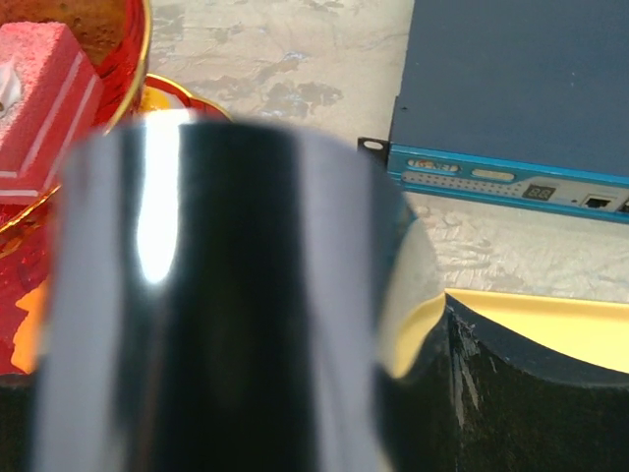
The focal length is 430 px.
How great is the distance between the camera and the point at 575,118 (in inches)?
10.32

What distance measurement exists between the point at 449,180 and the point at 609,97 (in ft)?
0.378

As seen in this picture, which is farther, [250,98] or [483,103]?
[250,98]

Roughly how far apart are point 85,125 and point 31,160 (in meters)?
0.030

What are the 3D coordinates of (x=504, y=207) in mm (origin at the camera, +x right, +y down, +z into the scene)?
(127, -19, 283)

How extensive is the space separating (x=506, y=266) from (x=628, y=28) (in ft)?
0.658

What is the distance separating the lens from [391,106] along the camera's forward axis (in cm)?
33.3

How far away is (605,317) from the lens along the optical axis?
0.238 metres

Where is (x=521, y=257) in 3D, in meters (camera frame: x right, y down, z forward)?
(0.130, 0.013, 0.264)

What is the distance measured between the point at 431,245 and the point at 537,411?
0.215 meters

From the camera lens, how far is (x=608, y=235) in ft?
0.879

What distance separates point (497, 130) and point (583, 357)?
14.0 centimetres

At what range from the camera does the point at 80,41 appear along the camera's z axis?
0.178m

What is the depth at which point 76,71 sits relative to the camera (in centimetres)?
17.0

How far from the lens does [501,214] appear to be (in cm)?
28.0

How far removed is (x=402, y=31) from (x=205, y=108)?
0.640 ft

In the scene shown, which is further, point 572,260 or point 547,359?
point 572,260

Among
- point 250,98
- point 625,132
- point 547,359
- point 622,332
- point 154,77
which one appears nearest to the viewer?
point 547,359

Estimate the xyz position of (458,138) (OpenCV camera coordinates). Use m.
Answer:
(0.088, -0.060, 0.259)

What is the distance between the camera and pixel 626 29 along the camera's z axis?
29.7 cm

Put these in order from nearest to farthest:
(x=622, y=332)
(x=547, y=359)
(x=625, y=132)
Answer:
1. (x=547, y=359)
2. (x=622, y=332)
3. (x=625, y=132)

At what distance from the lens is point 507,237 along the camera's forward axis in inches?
10.69

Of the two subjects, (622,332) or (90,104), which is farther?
(622,332)
